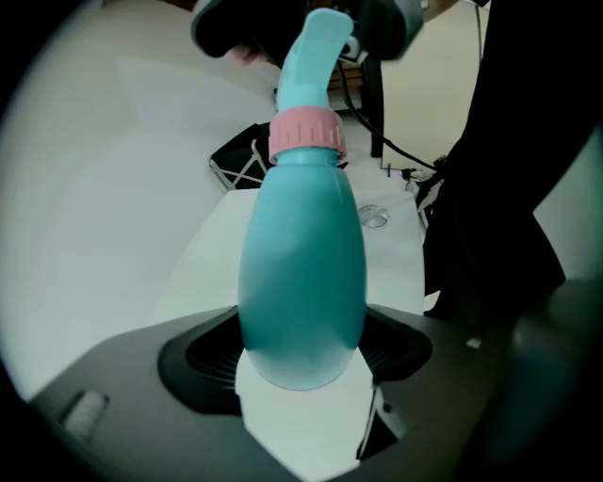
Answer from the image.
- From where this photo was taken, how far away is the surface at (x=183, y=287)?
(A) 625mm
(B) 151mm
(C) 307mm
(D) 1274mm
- (C) 307mm
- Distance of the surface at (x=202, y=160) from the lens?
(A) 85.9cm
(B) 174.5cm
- (A) 85.9cm
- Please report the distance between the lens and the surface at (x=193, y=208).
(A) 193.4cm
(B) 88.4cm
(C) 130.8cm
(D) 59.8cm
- (B) 88.4cm
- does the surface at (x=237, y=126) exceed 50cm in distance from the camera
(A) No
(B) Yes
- (B) Yes
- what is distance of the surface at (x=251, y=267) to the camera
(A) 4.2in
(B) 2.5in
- (B) 2.5in
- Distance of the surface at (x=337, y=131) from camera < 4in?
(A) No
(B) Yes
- (B) Yes
